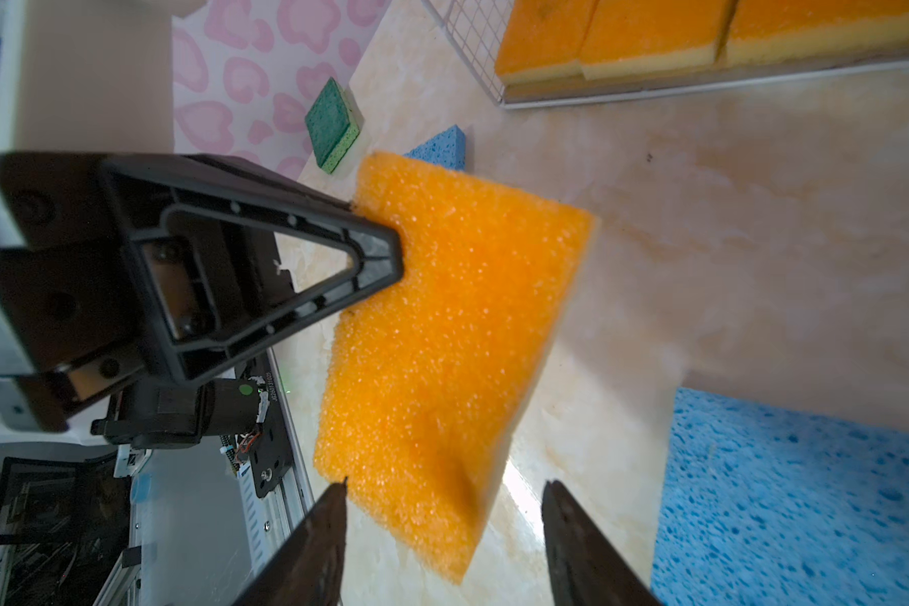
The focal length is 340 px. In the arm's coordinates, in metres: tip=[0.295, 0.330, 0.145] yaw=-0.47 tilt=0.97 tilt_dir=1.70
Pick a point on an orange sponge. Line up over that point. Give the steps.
Orange sponge: pixel (453, 327)
Where the gripper would land: (463, 494)
Error right in the picture ≈ 0.009 m, ignoring height (the point only appears left of the landing spot because of the viewpoint)
Error up in the picture ≈ 0.045 m
Picture right, in the arm's axes = (cos(yaw), sin(yaw)) = (cos(-0.47), sin(-0.47)) = (0.892, -0.453)
Picture up, in the arm's axes = (-sin(yaw), cos(yaw)) = (0.453, 0.892)
Move = error right * picture right + error up * picture up = 0.009 * (0.892, -0.453) + 0.045 * (0.453, 0.892) = (0.028, 0.036) m
Target = tip + move = (0.295, 0.330) + (0.028, 0.036) = (0.323, 0.366) m
Length of the move = sqrt(0.028^2 + 0.036^2) = 0.046 m
Lined up before moving (within 0.02 m)? 0.046 >= 0.02, so no
